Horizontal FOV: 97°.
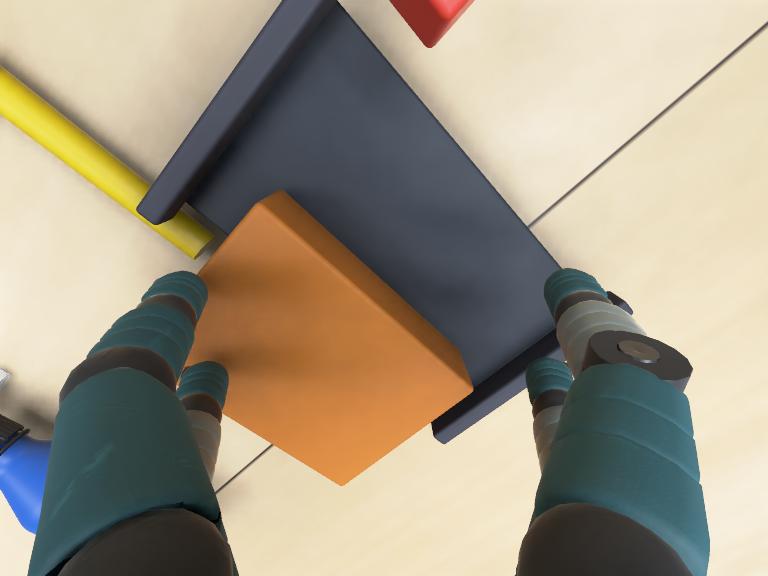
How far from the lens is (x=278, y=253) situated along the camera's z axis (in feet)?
0.410

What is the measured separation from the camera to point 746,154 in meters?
0.167

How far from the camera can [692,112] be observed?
15.8 cm

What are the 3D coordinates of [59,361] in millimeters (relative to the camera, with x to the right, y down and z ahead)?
(-197, 45, 208)

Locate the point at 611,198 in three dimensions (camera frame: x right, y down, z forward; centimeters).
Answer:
(11.6, -4.6, 17.4)

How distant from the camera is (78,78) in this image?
0.148m

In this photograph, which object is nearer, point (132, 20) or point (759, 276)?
point (132, 20)

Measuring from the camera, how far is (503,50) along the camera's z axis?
0.147m

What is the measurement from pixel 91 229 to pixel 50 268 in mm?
36

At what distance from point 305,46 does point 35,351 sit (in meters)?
0.233

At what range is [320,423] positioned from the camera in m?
0.160

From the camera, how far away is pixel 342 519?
0.276 m

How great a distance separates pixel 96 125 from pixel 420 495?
0.999 feet

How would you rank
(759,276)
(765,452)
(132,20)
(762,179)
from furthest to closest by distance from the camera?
1. (765,452)
2. (759,276)
3. (762,179)
4. (132,20)

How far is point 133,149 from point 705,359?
344 mm

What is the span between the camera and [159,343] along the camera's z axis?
78 mm

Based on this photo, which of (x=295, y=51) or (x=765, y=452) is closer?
(x=295, y=51)

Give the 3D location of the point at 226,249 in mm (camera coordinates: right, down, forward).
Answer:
(-57, -14, 124)

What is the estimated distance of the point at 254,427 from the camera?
160 mm

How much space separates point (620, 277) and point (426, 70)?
0.496 feet

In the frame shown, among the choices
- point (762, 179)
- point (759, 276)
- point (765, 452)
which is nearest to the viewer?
point (762, 179)

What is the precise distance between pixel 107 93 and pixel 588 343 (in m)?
0.207
